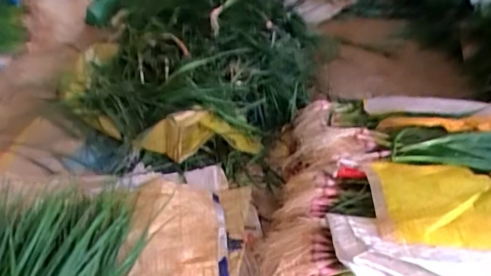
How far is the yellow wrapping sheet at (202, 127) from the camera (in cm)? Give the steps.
Opposite edges: (136, 144), (244, 132)
True size ≈ 29.7 cm
Size in pixels = √((244 − 136)² + (144 − 132)²) = 109 px
Focal length ≈ 470 px
Distance = focal length × true size / size in pixels = 470 × 29.7 / 109 = 128.1 cm
